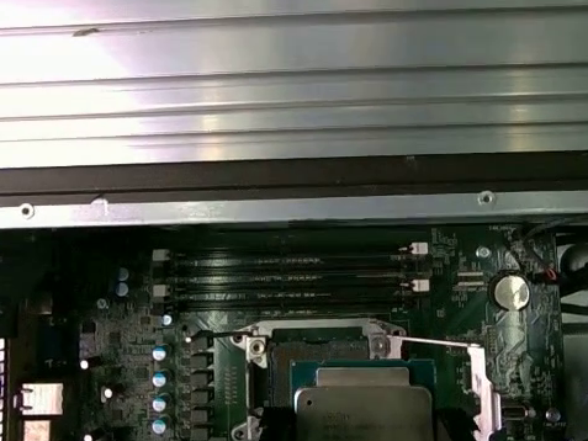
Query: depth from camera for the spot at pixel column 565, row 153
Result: Approximately 13.7 centimeters.
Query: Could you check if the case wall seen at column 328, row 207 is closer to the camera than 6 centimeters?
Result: No.
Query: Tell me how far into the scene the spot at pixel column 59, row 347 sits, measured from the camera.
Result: Approximately 29.8 centimeters.
